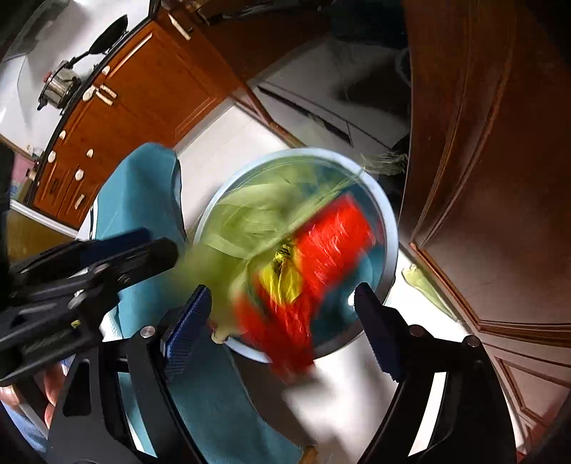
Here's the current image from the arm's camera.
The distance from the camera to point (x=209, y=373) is 230 millimetres.
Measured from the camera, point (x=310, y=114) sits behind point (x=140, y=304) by 182 millimetres.
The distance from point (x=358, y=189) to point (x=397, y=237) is 73 millimetres.
